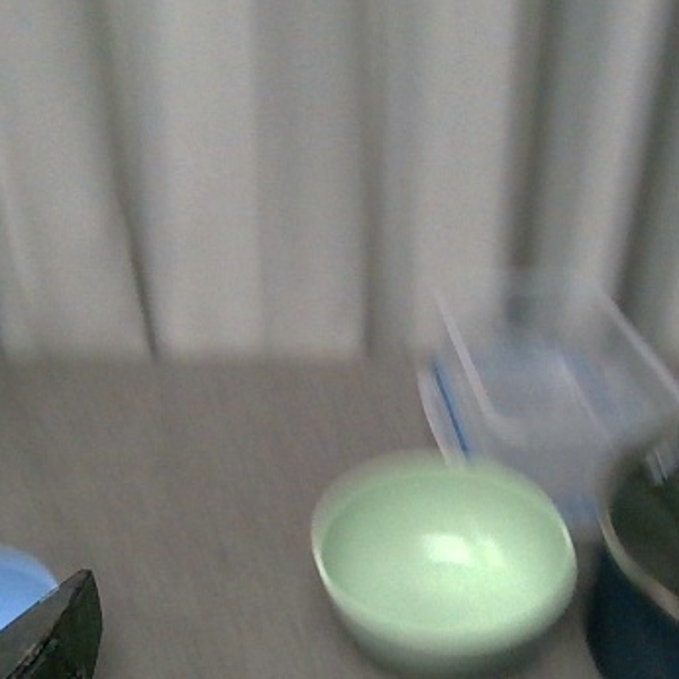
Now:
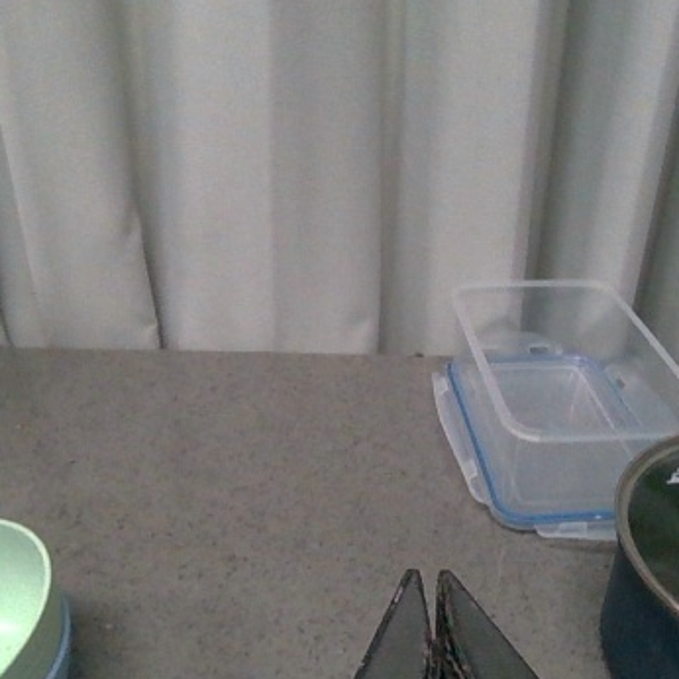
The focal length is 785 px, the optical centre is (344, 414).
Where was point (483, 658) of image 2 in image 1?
on the gripper
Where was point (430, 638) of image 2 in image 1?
on the gripper
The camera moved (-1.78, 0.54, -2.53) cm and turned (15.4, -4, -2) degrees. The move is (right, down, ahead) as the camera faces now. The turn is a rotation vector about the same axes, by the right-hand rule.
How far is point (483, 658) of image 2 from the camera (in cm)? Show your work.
Same point in image 1: it moves with the camera, so can't triangulate
Depth: about 8.2 cm
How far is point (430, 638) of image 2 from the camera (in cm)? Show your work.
Same point in image 1: it moves with the camera, so can't triangulate
Depth: about 8.5 cm
